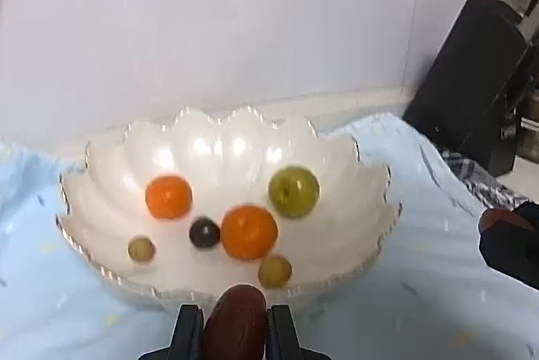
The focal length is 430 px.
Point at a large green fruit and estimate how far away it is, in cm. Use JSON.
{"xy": [294, 190], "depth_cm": 38.3}
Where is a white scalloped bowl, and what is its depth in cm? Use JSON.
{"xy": [115, 182], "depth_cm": 40.0}
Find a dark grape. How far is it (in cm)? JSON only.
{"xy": [204, 232], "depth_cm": 35.8}
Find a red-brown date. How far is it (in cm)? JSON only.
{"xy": [233, 338], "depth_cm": 11.4}
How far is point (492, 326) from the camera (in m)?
0.295
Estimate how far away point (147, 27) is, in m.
0.399
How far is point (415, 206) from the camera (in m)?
0.437
